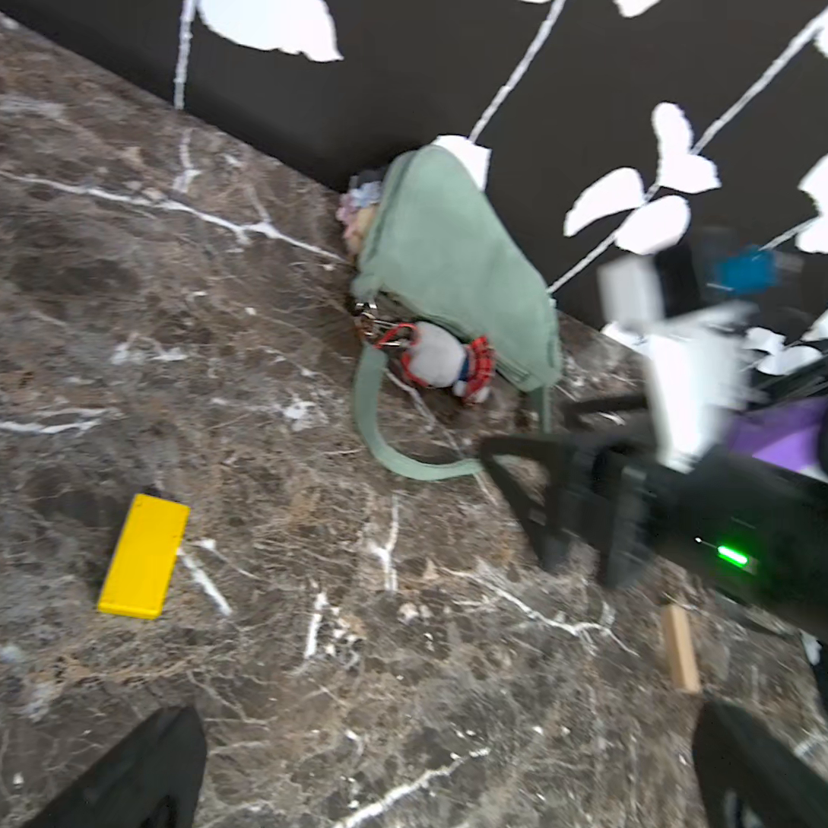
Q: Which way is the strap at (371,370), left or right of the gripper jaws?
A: left
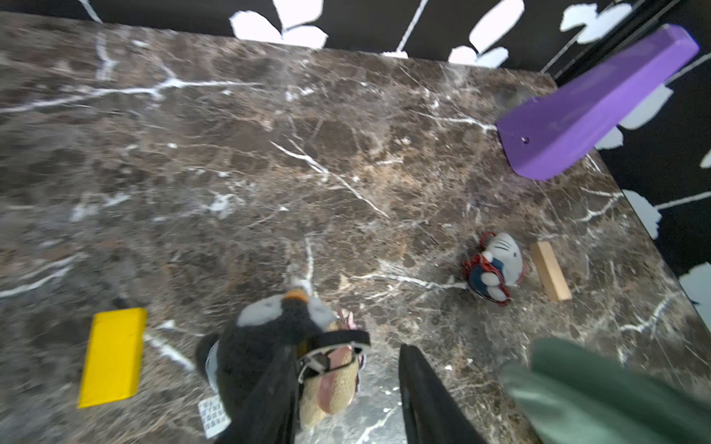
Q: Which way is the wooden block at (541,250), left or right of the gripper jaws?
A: right
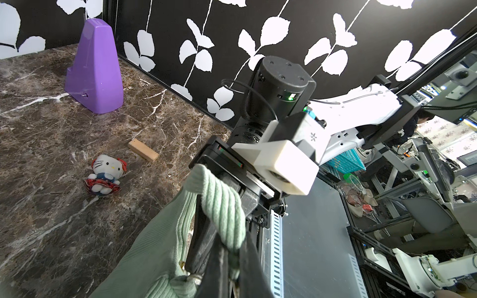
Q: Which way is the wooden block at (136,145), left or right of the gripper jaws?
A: left
